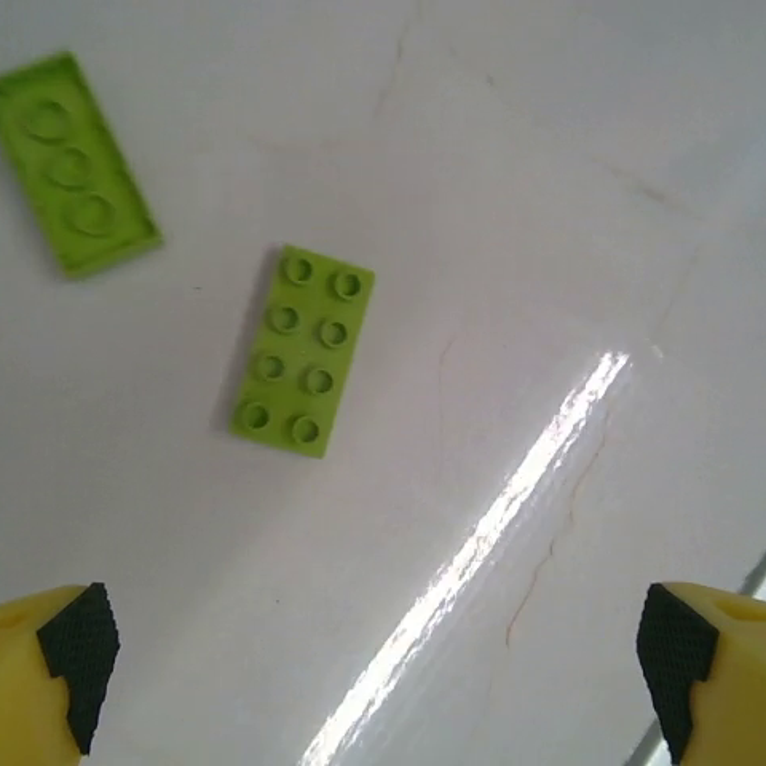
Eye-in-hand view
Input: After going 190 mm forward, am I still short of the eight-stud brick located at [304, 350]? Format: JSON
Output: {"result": false}
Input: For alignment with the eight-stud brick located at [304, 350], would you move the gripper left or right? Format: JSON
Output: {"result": "left"}
